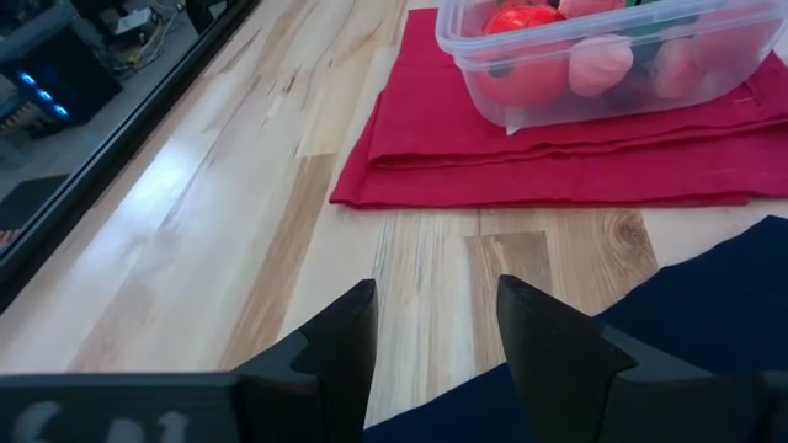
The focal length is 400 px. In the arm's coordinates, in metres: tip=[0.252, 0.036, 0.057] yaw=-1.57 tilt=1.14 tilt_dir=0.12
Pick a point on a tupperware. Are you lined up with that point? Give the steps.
Tupperware: pixel (512, 62)
Going straight down, the gripper lands at: (468, 392)
Gap right in the picture ~ 0.046 m
Gap up in the picture ~ 0.133 m
Picture right, in the arm's axes = (cos(yaw), sin(yaw)) = (cos(-1.57), sin(-1.57)) = (0.001, -1.000)
Picture up, in the arm's axes = (-sin(yaw), cos(yaw)) = (1.000, 0.001)
Move = gap right * picture right + gap up * picture up = 0.046 * (0.001, -1.000) + 0.133 * (1.000, 0.001) = (0.133, -0.046) m
New position = tip + move = (0.252, 0.036) + (0.133, -0.046) = (0.385, -0.010) m
Distance to move = sqrt(0.133**2 + (-0.046)**2) = 0.141 m
Lined up (within 0.02 m)? 0.141 >= 0.02, so no
